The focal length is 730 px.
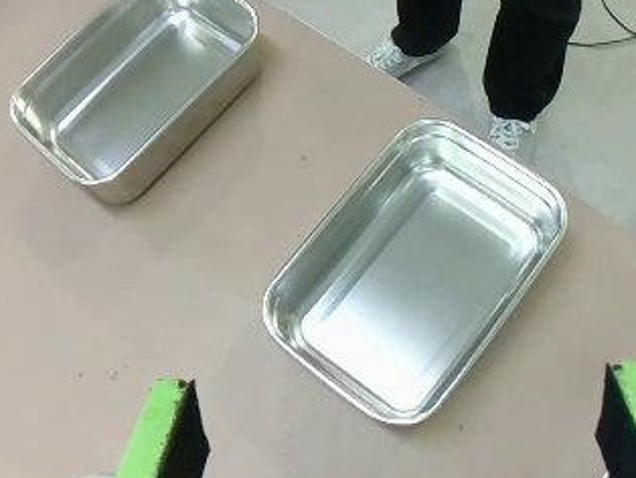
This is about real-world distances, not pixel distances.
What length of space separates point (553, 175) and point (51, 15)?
1.139m

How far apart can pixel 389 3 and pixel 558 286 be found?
1364mm

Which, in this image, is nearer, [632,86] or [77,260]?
[77,260]

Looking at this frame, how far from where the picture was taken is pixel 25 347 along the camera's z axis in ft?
1.680

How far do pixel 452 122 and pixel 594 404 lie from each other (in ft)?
0.692

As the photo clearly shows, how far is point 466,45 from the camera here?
1.621m

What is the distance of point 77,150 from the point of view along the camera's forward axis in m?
0.567

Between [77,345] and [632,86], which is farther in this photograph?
[632,86]

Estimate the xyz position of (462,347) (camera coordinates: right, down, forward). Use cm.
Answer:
(9.6, 7.3, 47.6)

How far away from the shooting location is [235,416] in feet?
1.566

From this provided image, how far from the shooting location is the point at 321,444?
46.4 cm

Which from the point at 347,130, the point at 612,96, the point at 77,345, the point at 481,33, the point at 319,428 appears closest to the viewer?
the point at 319,428

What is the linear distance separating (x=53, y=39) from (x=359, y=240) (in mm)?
343

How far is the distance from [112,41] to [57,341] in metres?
0.245

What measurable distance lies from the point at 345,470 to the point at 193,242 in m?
0.195

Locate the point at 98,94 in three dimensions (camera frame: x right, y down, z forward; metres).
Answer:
(-0.184, -0.118, 0.581)

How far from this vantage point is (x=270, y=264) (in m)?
0.513

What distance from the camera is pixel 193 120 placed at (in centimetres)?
52.6

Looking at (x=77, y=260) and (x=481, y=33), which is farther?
(x=481, y=33)

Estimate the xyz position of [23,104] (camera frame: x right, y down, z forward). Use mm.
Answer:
(-231, -102, 533)

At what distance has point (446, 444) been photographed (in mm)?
454

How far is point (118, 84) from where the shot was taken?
1.917 feet

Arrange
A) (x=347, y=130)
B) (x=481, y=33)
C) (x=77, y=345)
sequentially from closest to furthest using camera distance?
(x=77, y=345)
(x=347, y=130)
(x=481, y=33)
